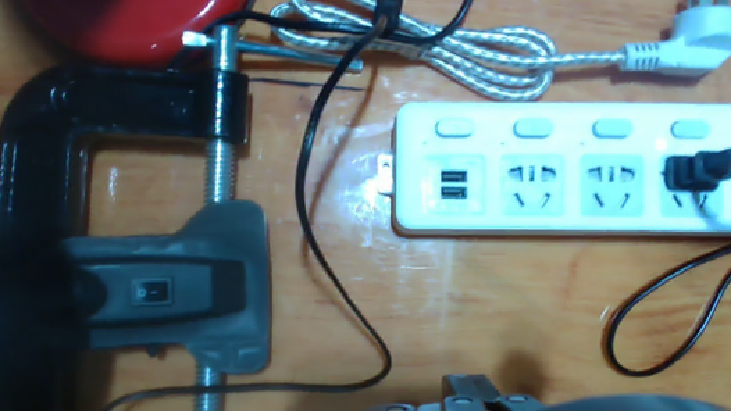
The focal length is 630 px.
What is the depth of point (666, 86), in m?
0.294
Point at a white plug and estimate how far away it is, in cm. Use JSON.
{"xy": [709, 25], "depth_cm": 26.5}
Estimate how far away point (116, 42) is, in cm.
27.5
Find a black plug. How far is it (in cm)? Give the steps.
Location: (698, 171)
Edge pixels: (704, 151), (708, 190)
Span in the image = √((708 - 704)² + (190 - 151)²) = 39 px
Real span ≈ 1.6 cm
Depth = focal length × real span / span in the image = 630 × 1.6 / 39 = 25.8 cm
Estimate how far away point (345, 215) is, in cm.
29.7
